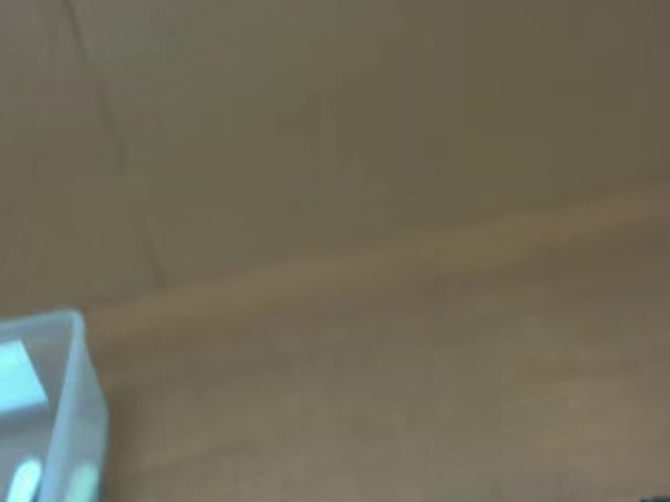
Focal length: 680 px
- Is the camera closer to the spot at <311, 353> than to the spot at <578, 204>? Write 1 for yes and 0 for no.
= 1
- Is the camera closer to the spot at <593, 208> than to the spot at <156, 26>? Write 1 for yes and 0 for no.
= 0
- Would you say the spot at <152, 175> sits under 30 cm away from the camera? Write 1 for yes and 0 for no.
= 0
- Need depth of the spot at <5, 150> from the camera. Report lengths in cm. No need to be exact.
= 63
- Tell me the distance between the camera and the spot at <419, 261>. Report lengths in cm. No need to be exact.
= 69
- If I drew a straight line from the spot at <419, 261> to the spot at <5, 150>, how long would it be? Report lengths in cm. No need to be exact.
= 41
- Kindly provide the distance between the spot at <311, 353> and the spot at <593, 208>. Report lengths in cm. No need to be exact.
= 34
